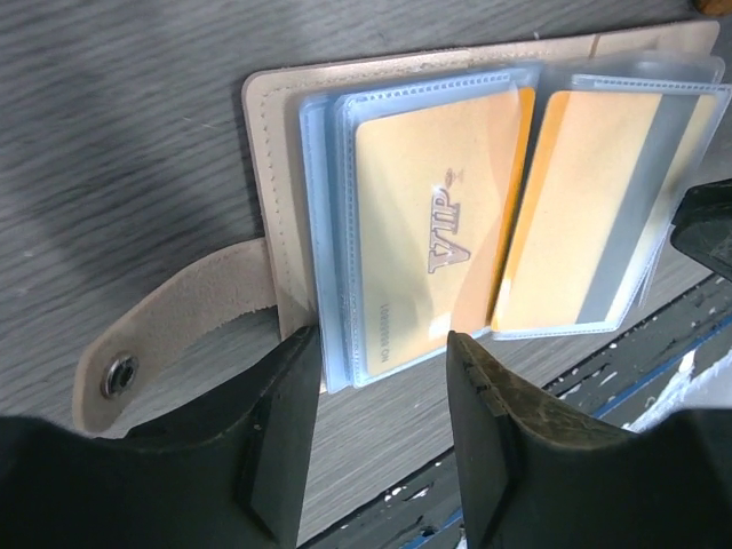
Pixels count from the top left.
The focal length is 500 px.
Give me the range from the camera to the point at (x=220, y=469).
That's 0.062 m.
depth check: the point at (x=386, y=29) beyond the point at (x=63, y=49)?
yes
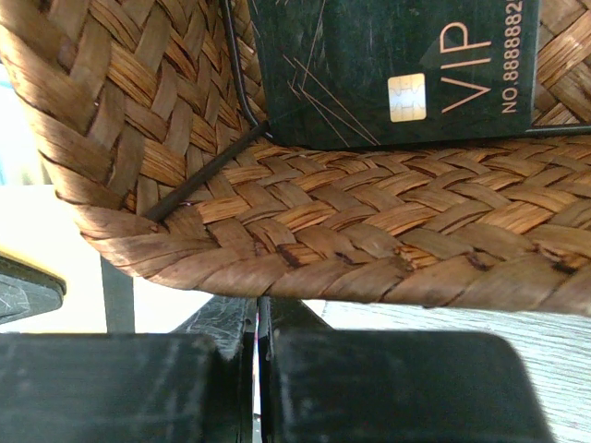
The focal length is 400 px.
Give me the range from the camera to the point at (x=385, y=101).
That's 0.102 m.
depth check: the point at (x=54, y=274) beyond the point at (x=507, y=39)?
yes
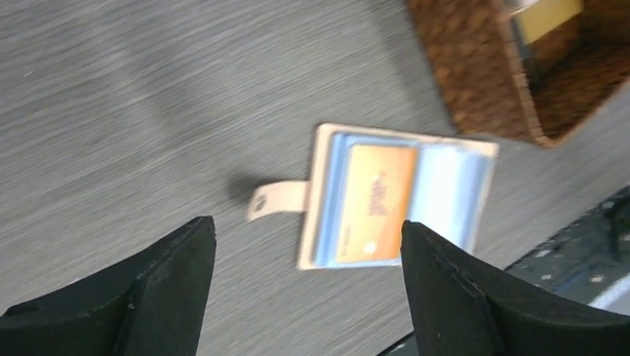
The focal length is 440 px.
Give me the range from the camera to the point at (x=480, y=325).
That's 0.078 m.
depth check: the point at (x=370, y=134) beyond the point at (x=16, y=158)?
yes
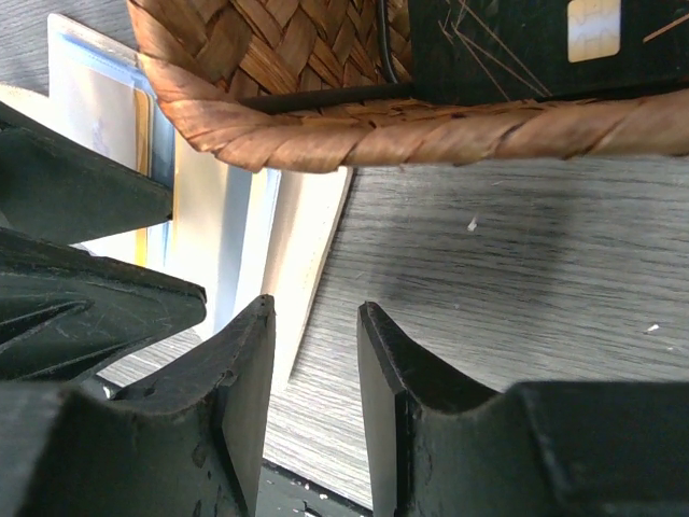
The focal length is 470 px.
Give me the range from the camera to the point at (x=654, y=185).
That's 0.105 m.
depth check: the point at (x=38, y=354) beyond the point at (x=231, y=402)?
yes
